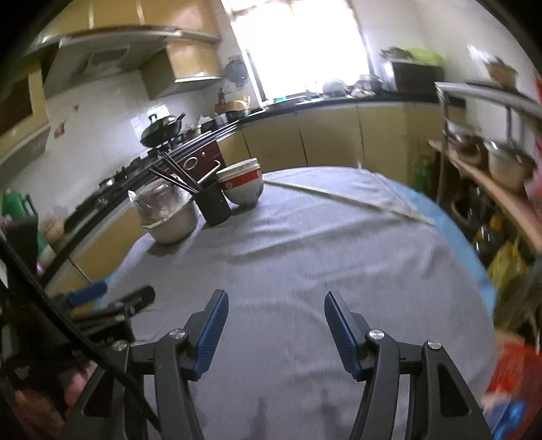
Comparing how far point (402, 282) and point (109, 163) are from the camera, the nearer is point (402, 282).
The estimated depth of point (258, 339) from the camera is 255 mm.
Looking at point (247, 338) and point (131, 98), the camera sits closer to point (247, 338).
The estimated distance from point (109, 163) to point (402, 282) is 1502 mm.
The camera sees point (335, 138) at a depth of 1265 mm.
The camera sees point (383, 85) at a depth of 1175 mm.
